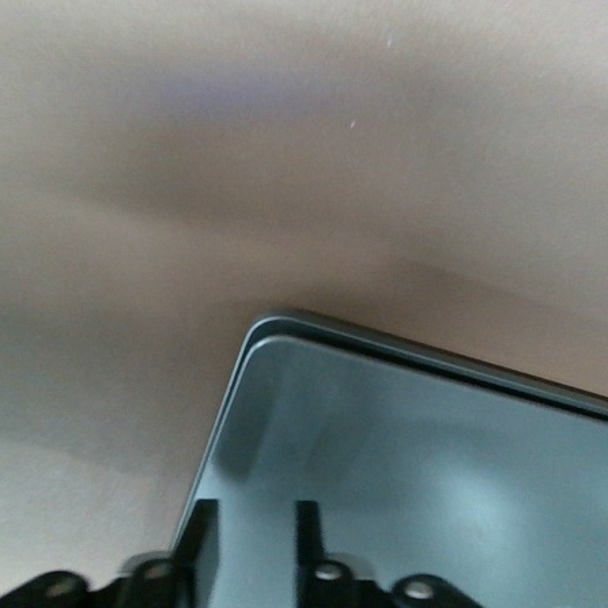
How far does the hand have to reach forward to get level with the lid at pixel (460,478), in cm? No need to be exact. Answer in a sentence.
Depth-wise, along the approach, the lid at pixel (460,478) lies in front of the fingers by 2 cm.

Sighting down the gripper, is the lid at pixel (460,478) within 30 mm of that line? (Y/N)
N

